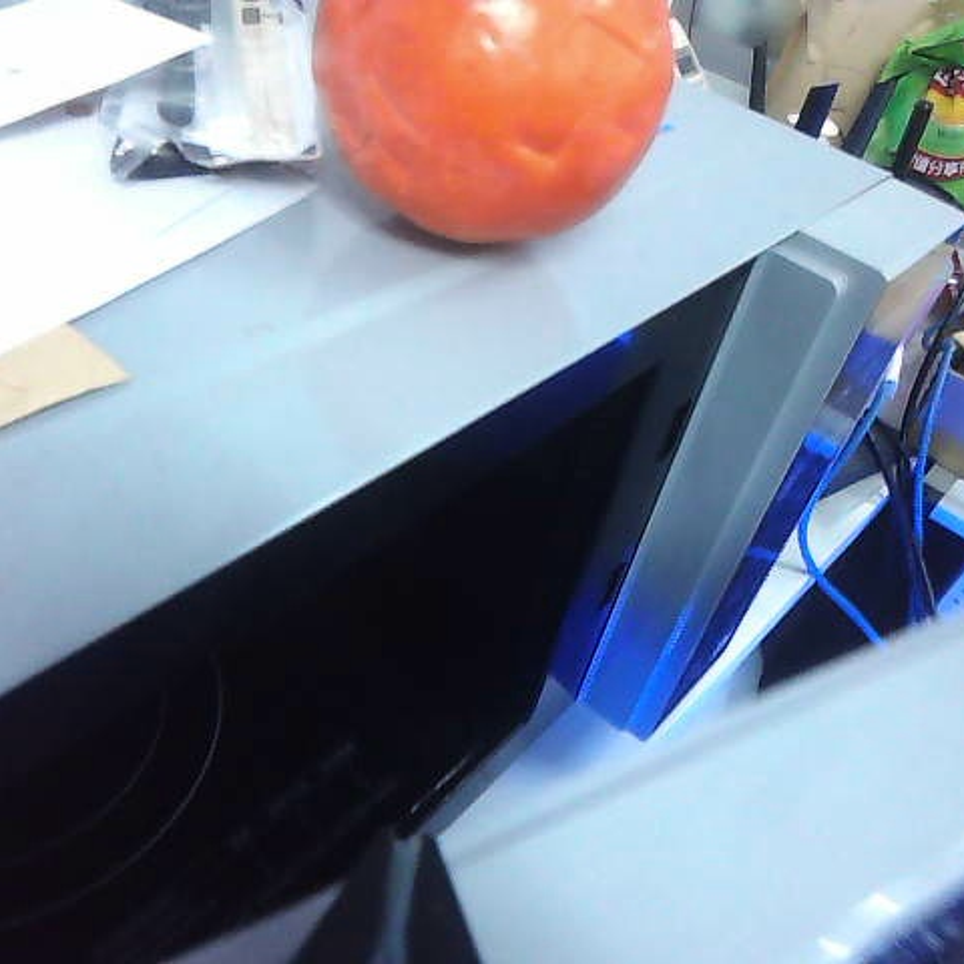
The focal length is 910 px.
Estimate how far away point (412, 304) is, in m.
0.20
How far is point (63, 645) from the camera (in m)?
0.12
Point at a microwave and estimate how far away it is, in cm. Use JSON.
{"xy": [217, 623], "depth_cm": 14.3}
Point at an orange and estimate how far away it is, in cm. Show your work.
Position in the image: (493, 119)
Edges: (330, 120), (659, 120)
Apparent size = 659 - 330 = 329 px
Real size ~ 6.8 cm
Depth = focal length * real size / apparent size = 910 * 6.8 / 329 = 18.8 cm
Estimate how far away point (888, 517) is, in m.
0.63
